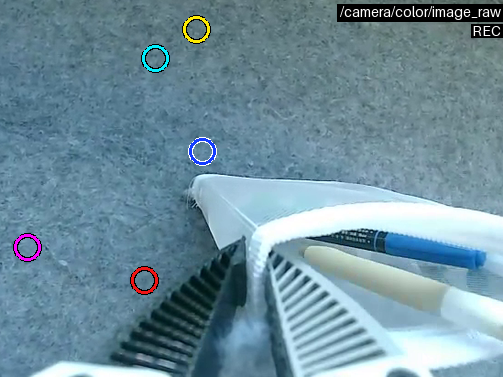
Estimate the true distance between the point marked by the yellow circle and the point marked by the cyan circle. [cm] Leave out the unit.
4.3

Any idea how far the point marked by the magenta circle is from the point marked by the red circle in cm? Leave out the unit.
8.1

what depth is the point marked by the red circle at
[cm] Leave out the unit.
29.2

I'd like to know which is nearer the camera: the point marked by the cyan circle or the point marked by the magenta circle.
point marked by the magenta circle

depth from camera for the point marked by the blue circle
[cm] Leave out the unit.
32.2

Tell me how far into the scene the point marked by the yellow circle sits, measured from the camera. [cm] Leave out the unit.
34.4

